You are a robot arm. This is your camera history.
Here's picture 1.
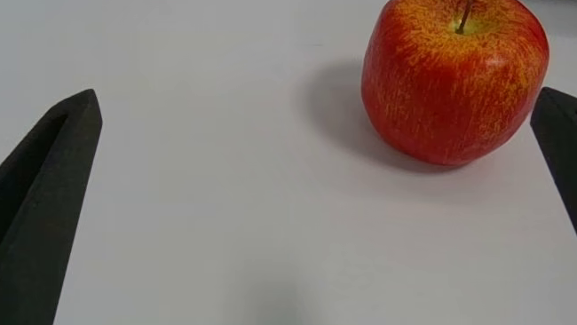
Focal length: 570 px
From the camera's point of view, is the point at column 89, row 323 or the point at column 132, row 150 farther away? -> The point at column 132, row 150 is further away.
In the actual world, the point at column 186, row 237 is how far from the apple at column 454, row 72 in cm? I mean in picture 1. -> Straight line: 12.2 centimeters.
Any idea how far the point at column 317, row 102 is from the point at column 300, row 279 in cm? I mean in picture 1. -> I'd say 10.6 centimeters.
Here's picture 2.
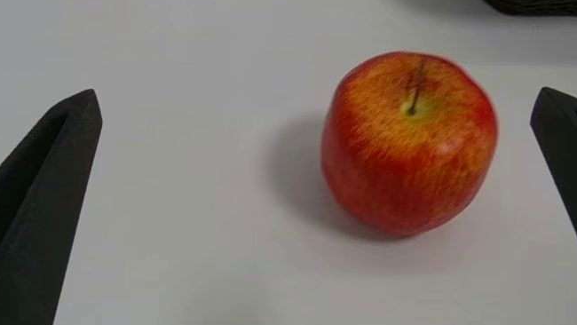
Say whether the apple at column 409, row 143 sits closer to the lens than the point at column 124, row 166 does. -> yes
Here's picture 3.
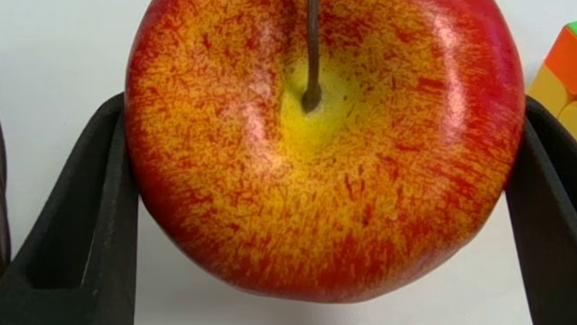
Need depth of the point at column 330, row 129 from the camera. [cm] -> Roughly 9.6 centimeters.
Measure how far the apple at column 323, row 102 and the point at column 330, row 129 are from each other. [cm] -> Around 0.5 centimeters.
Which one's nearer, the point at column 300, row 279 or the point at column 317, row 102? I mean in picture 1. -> I'd say the point at column 300, row 279.
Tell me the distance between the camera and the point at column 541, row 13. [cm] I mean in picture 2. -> About 40.5 centimeters.
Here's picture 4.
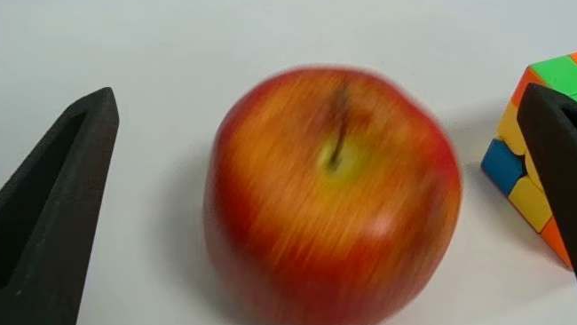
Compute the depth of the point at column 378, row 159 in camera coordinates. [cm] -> Roughly 16.0 centimeters.
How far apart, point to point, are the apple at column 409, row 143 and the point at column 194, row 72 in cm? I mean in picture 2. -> That's roughly 16.3 centimeters.
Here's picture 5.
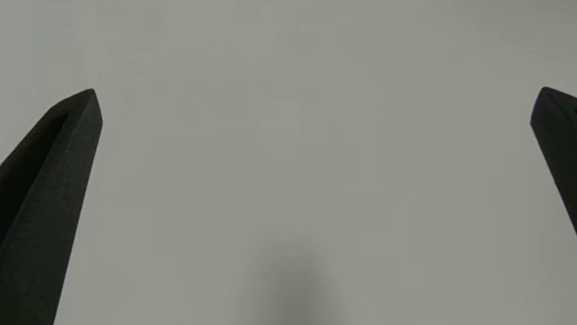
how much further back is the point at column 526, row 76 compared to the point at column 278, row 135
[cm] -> Approximately 4.4 centimeters.
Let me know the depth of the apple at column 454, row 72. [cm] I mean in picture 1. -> Estimated at 22.2 centimeters.
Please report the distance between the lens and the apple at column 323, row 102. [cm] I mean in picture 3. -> 9.7 centimeters from the camera.
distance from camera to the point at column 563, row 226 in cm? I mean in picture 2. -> The camera is 28.3 centimeters from the point at column 563, row 226.
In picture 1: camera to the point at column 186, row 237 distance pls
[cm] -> Somewhere near 22.3 centimeters.
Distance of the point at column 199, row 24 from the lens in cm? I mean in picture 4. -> Maybe 30.4 centimeters.
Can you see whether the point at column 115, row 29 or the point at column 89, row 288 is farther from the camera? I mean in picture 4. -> It would be the point at column 115, row 29.
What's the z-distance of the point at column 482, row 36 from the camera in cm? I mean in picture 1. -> 22.6 centimeters.
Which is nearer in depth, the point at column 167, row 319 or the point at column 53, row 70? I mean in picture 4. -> The point at column 167, row 319, by the look of it.
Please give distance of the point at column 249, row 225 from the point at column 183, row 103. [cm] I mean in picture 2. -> About 9.3 centimeters, straight-line.
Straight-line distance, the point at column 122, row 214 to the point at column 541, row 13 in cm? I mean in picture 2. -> They're about 31.9 centimeters apart.
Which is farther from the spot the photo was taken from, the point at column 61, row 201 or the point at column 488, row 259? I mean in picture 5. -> The point at column 488, row 259 is more distant.
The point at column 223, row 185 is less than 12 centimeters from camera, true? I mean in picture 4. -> no
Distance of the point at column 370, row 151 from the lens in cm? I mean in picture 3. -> Around 9.4 centimeters.
